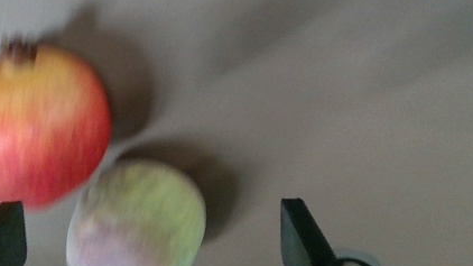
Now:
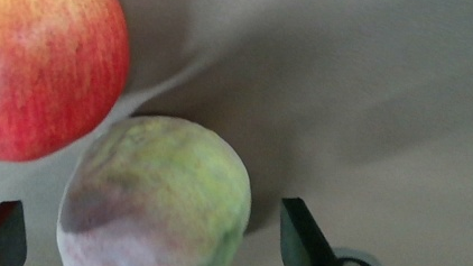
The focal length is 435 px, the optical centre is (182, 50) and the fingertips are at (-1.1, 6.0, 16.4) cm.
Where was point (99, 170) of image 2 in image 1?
[93, 210]
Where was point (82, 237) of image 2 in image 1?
[84, 258]
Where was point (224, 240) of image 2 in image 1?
[184, 253]
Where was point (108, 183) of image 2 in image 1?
[100, 219]
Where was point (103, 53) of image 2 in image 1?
[91, 131]
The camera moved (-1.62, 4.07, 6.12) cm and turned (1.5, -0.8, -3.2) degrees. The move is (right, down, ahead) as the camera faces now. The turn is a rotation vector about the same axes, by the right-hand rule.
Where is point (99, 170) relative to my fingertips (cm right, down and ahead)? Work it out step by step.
Match in image 1: (93, 210)
Lens distortion: small
Without the rotation = (93, 210) rotated by (-1.5, 0.8, 3.2) degrees = (89, 217)
Shift in y = 217 - 170 = 47 px
Pixels from centre = 217 - 50 = 167 px
Depth = (focal length * move down - pixels from centre * move ahead) / shift = (435 * 4.07 - 167 * 6.12) / 47 = (1770.45 - 1022.04) / 47 = 748.41 / 47 = 15.9 cm
Right of the camera = (x - centre x) * depth / focal length = (99 - 182) * 15.9 / 435 = -3.0 cm
Down from the camera = (y - centre y) * depth / focal length = (170 - 50) * 15.9 / 435 = 4.4 cm
From the fingertips = (right, down, depth) - fingertips = (-3.0, 4.4, 15.9) - (-1.1, 6.0, 16.4) = (-1.9, -1.6, -0.5) cm
If I closed now, would that point be between the fingertips? maybe
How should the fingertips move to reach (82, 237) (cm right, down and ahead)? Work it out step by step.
Match in image 1: (84, 258)
Lens distortion: small
Without the rotation = (84, 258) rotated by (-1.5, 0.8, 3.2) degrees = (77, 266)
Shift in y = 266 - 237 = 29 px
Pixels from centre = 266 - 50 = 216 px
Depth = (focal length * move down - pixels from centre * move ahead) / shift = (435 * 4.07 - 216 * 6.12) / 29 = (1770.45 - 1321.92) / 29 = 448.53 / 29 = 15.5 cm
Right of the camera = (x - centre x) * depth / focal length = (82 - 182) * 15.5 / 435 = -3.6 cm
Down from the camera = (y - centre y) * depth / focal length = (237 - 50) * 15.5 / 435 = 6.7 cm
From the fingertips = (right, down, depth) - fingertips = (-3.6, 6.7, 15.5) - (-1.1, 6.0, 16.4) = (-2.5, 0.7, -0.9) cm
If I closed now, would that point be between the fingertips? maybe
